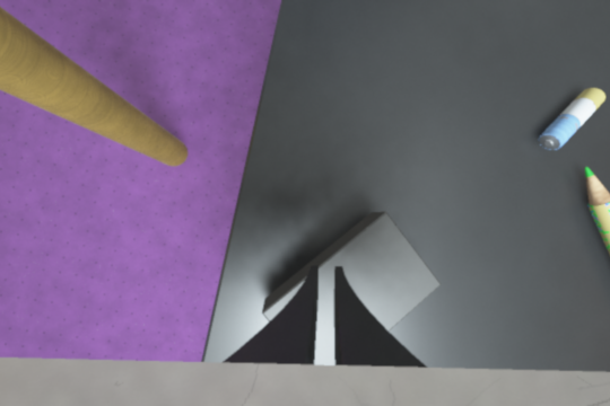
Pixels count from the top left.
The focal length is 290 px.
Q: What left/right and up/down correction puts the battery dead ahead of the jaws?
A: right by 0.163 m and up by 0.071 m
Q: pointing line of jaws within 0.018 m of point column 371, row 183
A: no
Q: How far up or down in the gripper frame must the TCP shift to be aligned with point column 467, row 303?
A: down by 0.047 m
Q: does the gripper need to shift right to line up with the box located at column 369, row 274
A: yes
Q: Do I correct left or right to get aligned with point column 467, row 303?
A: right
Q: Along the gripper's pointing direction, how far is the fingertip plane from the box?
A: 0.031 m
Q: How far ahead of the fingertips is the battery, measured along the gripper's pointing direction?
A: 0.093 m
